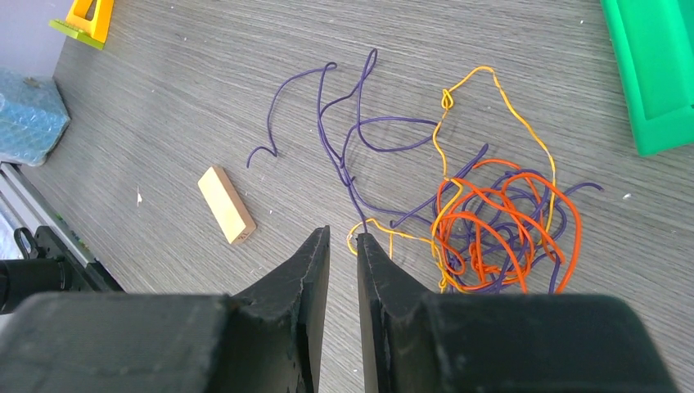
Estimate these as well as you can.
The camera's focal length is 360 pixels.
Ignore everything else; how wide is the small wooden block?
0.029 metres.

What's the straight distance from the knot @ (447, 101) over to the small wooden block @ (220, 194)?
0.211 metres.

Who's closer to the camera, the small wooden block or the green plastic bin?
The green plastic bin.

